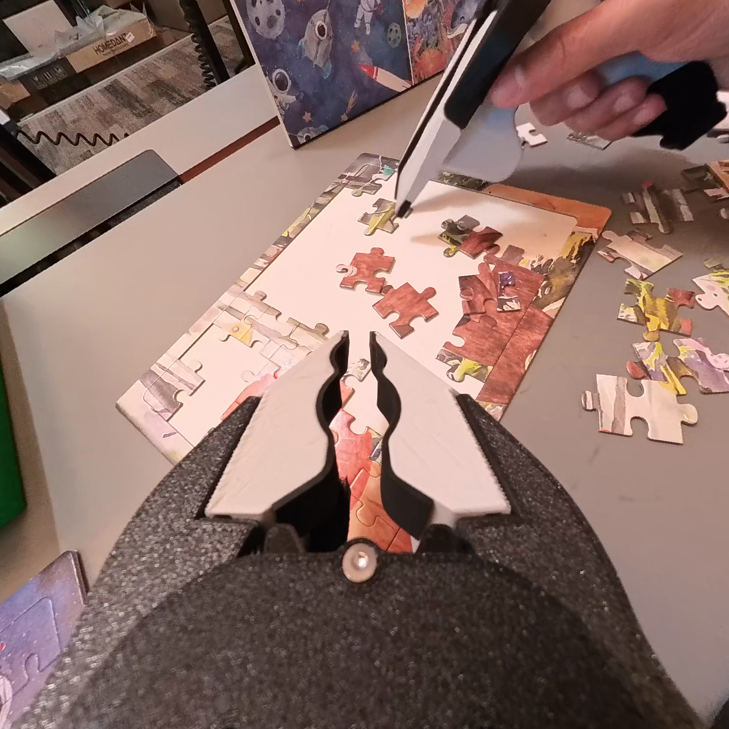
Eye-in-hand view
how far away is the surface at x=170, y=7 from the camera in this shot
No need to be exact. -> 254 centimeters
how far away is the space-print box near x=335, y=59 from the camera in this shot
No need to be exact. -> 29 centimeters
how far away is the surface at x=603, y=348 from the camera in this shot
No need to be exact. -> 17 centimeters
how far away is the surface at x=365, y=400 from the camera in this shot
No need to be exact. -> 18 centimeters
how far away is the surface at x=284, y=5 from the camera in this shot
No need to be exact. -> 25 centimeters
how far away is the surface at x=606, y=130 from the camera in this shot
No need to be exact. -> 18 centimeters
